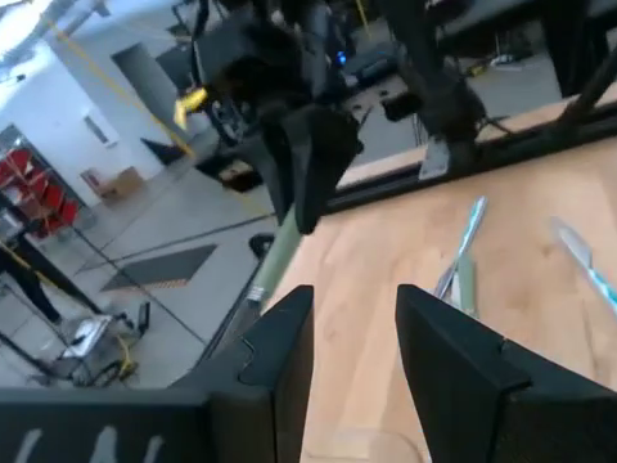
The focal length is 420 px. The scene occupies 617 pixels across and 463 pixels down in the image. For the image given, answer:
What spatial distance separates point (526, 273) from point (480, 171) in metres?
0.271

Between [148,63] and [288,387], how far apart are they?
6800 millimetres

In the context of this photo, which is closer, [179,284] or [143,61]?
[179,284]

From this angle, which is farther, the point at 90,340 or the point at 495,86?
the point at 495,86

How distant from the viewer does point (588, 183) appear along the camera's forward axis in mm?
535

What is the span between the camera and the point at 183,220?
4.813m

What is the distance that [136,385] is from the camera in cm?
250.8

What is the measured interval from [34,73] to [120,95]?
3.501 feet

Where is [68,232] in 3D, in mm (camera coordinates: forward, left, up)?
(6213, 3536, -10)

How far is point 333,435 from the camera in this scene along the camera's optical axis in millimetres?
430

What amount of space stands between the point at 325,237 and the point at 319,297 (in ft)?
0.578

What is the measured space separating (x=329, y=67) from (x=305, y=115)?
2.42 inches

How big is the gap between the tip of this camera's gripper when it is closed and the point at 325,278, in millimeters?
574

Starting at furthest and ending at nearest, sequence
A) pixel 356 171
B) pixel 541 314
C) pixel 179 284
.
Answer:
pixel 179 284 > pixel 356 171 > pixel 541 314

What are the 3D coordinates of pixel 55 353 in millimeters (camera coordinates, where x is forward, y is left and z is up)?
(3098, 1867, -900)

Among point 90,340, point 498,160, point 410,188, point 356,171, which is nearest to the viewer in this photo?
point 498,160

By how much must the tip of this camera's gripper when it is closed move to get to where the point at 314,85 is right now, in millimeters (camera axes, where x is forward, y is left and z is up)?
(191, 8, 125)

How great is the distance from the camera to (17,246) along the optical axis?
8.705 ft

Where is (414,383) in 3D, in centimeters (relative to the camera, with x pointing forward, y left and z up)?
(9.2, -2.4, -3.4)

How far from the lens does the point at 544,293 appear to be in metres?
0.433

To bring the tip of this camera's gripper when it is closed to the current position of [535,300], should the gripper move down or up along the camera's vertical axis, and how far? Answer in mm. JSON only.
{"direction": "down", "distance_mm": 53}

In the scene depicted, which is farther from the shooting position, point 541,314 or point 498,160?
point 498,160

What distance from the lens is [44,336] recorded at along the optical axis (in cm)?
333.8

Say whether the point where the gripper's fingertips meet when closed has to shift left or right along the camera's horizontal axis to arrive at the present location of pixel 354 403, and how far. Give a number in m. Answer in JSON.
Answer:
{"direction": "right", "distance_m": 0.037}

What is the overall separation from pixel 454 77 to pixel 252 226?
305.9cm

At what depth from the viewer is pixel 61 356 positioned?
3030mm

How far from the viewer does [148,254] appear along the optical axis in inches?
178.05
